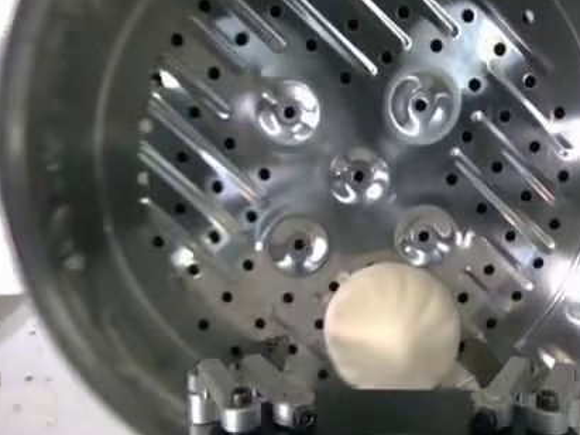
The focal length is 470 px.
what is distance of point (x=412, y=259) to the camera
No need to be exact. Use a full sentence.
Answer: Point (x=412, y=259) lies at roughly 26 cm from the camera.
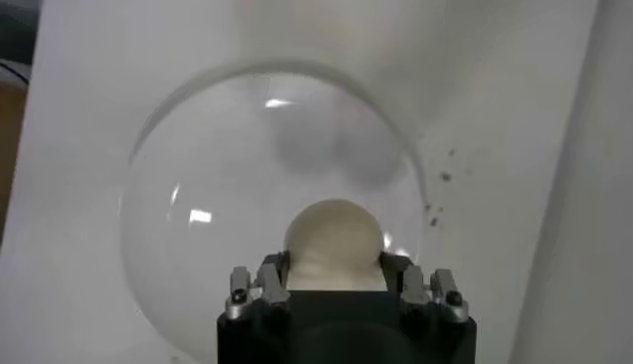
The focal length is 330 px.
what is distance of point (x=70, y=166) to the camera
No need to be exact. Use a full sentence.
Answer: Point (x=70, y=166) lies at roughly 32 cm from the camera.
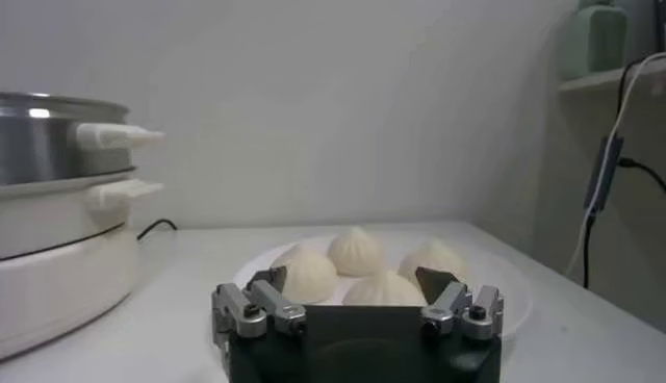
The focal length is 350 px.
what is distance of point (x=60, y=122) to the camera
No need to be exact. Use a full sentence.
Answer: Point (x=60, y=122) lies at roughly 30 cm from the camera.
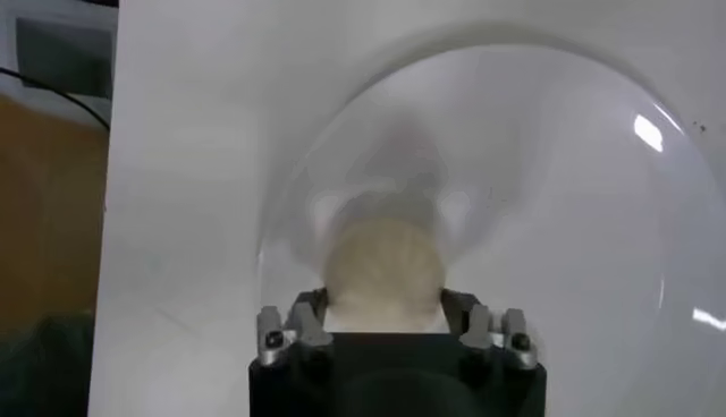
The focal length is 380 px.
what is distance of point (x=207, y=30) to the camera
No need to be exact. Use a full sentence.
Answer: Point (x=207, y=30) lies at roughly 24 cm from the camera.
